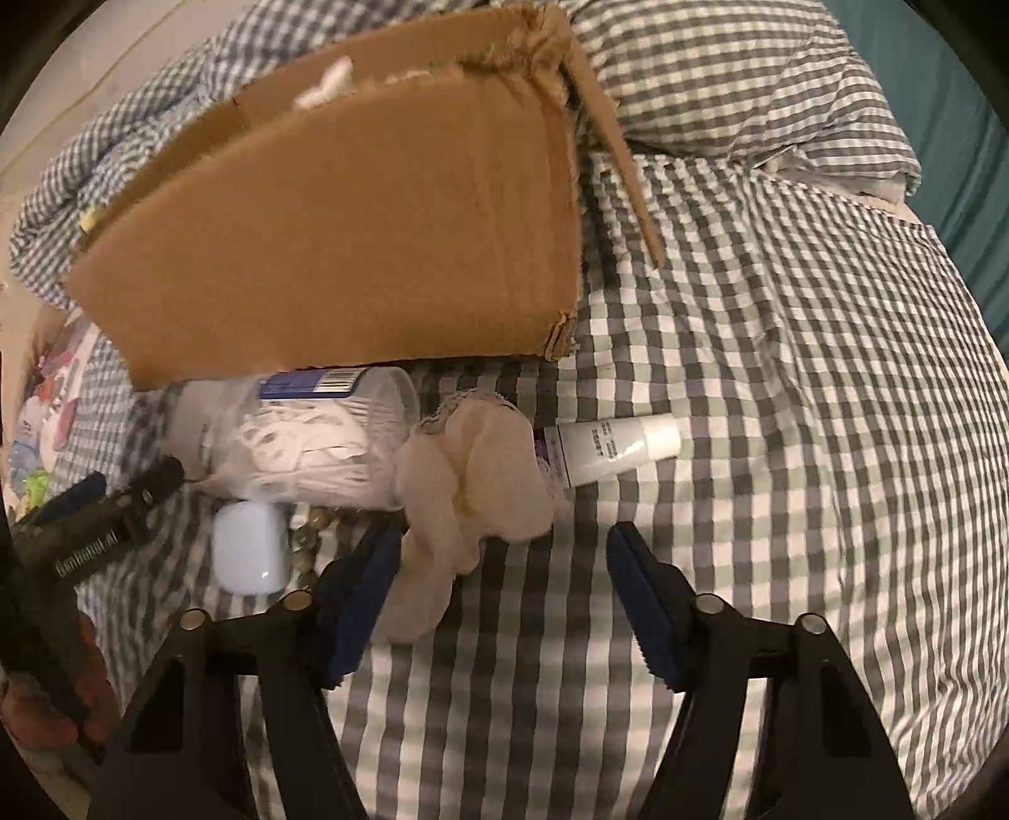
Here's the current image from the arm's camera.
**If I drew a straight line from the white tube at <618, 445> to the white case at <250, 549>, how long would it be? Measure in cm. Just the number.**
17.4

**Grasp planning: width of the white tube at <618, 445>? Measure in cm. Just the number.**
2.2

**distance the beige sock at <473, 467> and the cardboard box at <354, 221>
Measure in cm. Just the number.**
9.1

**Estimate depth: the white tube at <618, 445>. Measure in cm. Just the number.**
15.2

